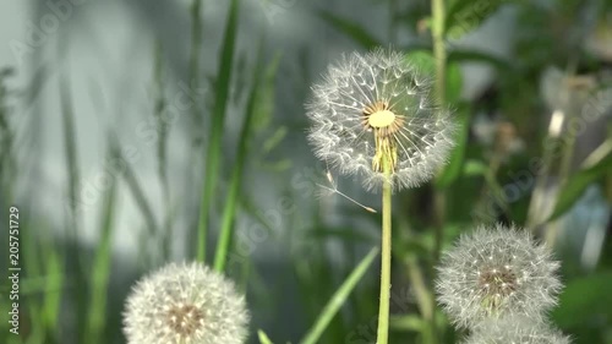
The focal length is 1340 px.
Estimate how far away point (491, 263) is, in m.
0.402
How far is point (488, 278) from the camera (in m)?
0.400
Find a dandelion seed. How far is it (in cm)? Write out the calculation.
Position in the image: (378, 121)
Edge pixels: (323, 77), (438, 165)
Apparent span = sqrt((438 - 323)**2 + (165 - 77)**2) = 145 px
Physical span ~ 4.4 cm
Depth = focal length * physical span / apparent span = 1340 * 4.4 / 145 = 40.7 cm
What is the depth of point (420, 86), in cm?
40.9
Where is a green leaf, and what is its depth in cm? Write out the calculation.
Position in the image: (236, 173)
Edge pixels: (219, 271), (261, 43)
Apparent span = sqrt((261 - 219)**2 + (271 - 43)**2) = 232 px
Physical span ~ 9.4 cm
Depth = focal length * physical span / apparent span = 1340 * 9.4 / 232 = 54.3 cm
